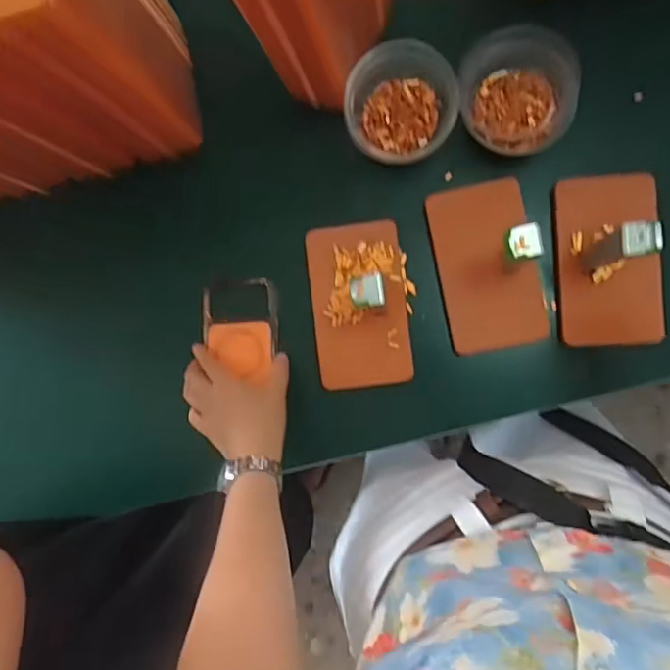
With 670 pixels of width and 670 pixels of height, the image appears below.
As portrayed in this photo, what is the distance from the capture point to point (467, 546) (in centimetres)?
35.5

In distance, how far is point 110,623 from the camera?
46.7cm

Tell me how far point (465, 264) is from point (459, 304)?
1.63 inches

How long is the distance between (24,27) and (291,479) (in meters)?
0.830

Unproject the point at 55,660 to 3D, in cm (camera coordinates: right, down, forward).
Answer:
(-20.7, 24.1, 42.0)

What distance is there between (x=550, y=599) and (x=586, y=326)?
386 millimetres

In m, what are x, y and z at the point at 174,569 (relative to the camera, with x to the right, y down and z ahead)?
(-0.152, 0.223, 0.541)

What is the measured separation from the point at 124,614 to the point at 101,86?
0.432 metres

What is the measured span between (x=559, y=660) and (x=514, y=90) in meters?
0.524

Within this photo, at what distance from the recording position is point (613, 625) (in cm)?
23.0

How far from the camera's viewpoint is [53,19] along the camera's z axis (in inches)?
14.18

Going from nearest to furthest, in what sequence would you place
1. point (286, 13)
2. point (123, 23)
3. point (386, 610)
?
point (386, 610), point (123, 23), point (286, 13)

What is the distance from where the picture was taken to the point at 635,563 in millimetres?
284

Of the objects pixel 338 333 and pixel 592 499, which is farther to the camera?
pixel 338 333

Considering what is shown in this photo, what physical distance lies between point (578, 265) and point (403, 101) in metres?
0.246

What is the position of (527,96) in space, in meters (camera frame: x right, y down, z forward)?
(0.192, -0.238, 0.568)

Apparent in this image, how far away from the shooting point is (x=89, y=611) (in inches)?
18.25

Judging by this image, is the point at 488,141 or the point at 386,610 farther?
the point at 488,141

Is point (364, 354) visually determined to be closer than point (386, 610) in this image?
No

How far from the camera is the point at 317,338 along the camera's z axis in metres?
0.609

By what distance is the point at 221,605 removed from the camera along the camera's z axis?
0.395 metres

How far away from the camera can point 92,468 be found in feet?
3.067

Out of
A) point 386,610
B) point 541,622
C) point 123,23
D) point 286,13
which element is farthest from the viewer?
point 286,13
